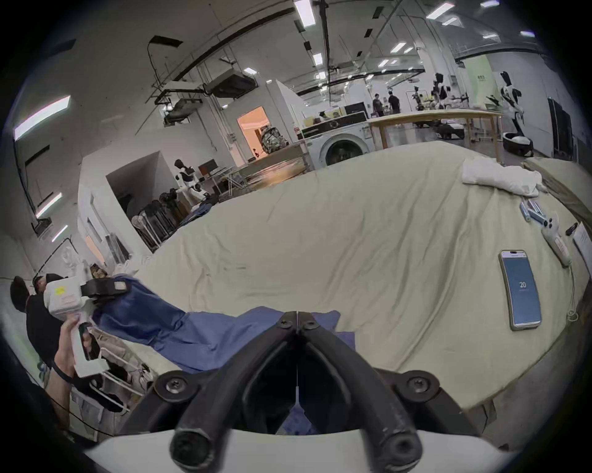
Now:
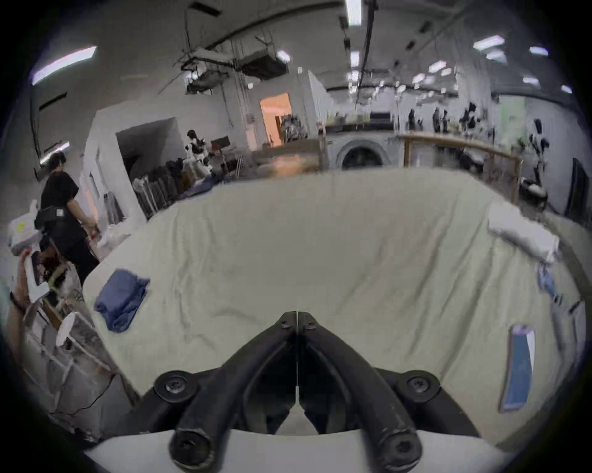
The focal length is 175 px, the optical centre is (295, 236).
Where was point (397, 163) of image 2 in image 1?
[375, 148]
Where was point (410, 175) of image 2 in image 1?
[384, 154]
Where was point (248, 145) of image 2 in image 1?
[234, 163]
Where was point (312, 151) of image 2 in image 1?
[296, 156]
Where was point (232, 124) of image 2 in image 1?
[215, 146]
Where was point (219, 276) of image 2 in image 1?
[232, 274]
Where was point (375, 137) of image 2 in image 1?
[351, 129]
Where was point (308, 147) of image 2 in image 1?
[291, 153]
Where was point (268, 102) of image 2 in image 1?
[245, 118]
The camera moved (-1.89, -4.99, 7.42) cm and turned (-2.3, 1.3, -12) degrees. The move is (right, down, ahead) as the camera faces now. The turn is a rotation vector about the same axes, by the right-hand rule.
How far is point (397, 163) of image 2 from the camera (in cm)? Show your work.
Match in image 1: (375, 148)
Lens distortion: too large to triangulate
Depth by eye ≈ 127.6 cm
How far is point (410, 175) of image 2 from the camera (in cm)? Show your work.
Match in image 1: (384, 154)
Lens distortion: too large to triangulate
Depth by eye ≈ 73.3 cm
